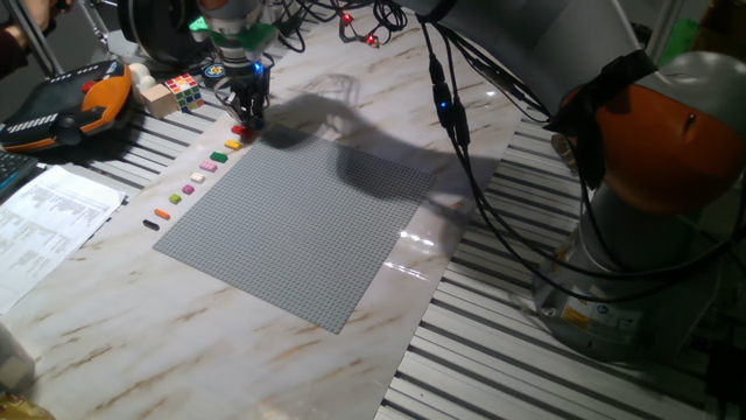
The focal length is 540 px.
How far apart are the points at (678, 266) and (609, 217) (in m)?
0.098
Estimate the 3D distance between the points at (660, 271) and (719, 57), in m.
0.250
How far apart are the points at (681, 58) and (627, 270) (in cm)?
25.1
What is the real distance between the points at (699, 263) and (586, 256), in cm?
13.2
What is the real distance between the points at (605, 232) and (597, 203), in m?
0.042
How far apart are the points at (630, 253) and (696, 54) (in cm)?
23.7
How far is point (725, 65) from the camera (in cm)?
54.1
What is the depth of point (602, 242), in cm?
67.5
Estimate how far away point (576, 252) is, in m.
0.709
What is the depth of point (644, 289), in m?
0.664
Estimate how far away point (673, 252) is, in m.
0.647
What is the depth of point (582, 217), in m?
0.707
